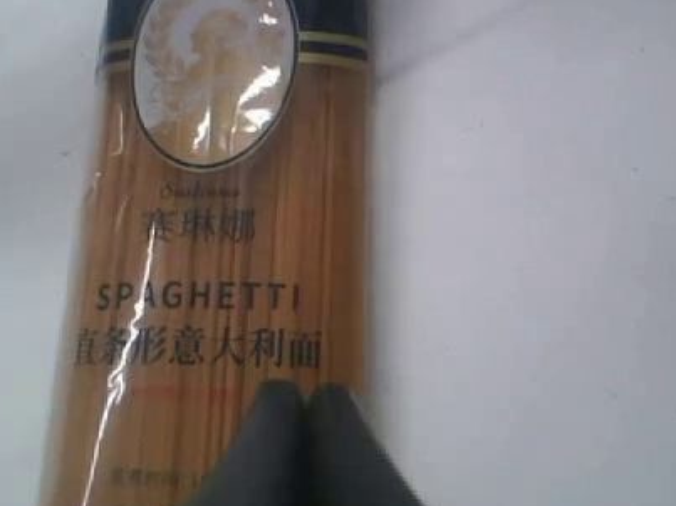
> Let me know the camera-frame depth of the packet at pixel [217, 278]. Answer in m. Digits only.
0.228
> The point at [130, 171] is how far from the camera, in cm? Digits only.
24.2
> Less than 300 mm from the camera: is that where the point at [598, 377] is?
yep
